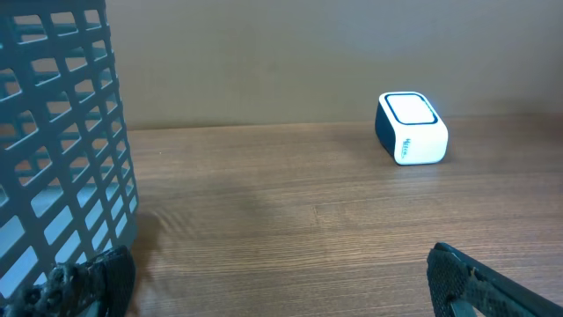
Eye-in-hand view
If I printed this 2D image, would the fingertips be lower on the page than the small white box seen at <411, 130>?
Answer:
Yes.
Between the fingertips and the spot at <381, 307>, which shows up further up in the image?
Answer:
In the image, the fingertips appear further up.
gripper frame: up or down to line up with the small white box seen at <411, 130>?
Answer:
Shift down.
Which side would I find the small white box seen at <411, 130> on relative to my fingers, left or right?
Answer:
Hmm, right.
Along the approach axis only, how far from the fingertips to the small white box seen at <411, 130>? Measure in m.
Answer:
0.354 meters more.
